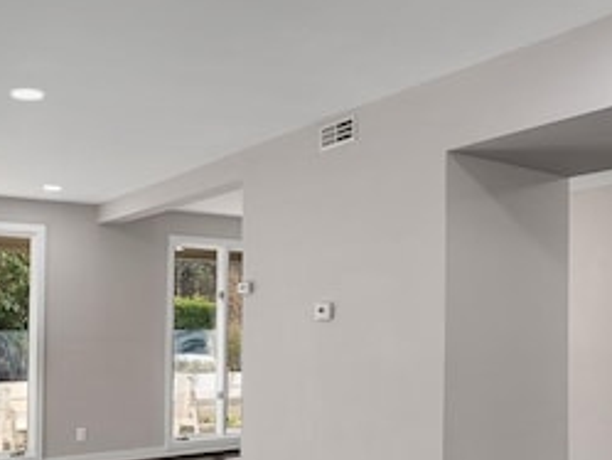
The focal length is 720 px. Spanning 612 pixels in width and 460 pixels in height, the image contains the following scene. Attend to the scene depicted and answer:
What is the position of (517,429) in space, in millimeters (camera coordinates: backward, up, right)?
(-3802, -1061, 1105)

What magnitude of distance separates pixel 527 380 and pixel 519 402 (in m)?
0.13

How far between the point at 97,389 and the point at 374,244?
4185mm

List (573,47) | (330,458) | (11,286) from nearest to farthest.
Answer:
1. (573,47)
2. (330,458)
3. (11,286)

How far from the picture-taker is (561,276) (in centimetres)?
416

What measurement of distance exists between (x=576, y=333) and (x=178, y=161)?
386 cm

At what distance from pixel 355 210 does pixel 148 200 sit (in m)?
2.73

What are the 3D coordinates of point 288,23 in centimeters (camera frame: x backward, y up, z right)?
(-305, 81, -8)

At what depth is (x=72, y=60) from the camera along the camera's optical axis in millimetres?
3367

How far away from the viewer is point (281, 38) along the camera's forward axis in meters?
3.19

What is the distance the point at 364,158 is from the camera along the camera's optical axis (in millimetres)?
4076

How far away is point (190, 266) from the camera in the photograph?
25.9 feet

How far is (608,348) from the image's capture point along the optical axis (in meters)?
6.39

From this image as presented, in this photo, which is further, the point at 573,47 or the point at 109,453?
the point at 109,453

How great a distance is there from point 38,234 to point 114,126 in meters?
2.90

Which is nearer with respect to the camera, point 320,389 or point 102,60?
point 102,60

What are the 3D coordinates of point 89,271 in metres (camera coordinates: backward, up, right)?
(-7.10, -0.43, -2.18)

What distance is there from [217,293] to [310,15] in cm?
541

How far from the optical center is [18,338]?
6.66m

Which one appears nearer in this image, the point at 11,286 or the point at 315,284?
the point at 315,284

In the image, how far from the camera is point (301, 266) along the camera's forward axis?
4430 mm

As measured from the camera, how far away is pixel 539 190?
13.5 feet

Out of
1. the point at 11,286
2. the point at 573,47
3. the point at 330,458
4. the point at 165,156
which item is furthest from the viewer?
the point at 11,286
